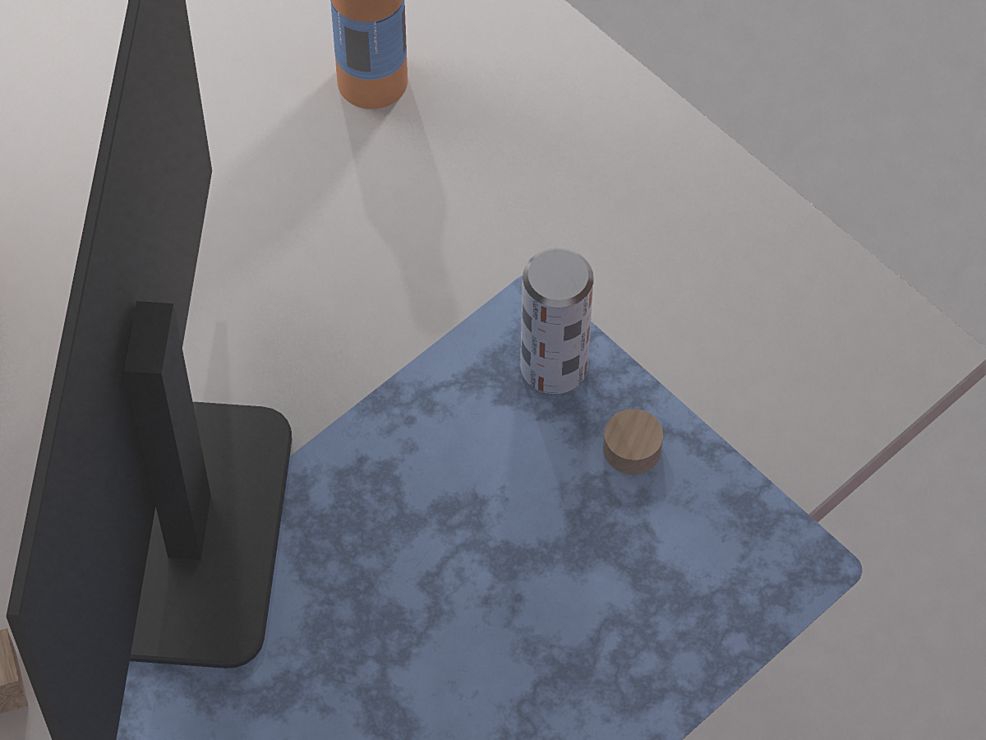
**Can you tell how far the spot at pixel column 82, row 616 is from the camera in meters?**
Close to 1.58 metres.

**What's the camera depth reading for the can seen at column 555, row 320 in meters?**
Close to 1.87 metres.

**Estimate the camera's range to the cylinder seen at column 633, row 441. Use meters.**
The cylinder seen at column 633, row 441 sits about 1.92 metres away.

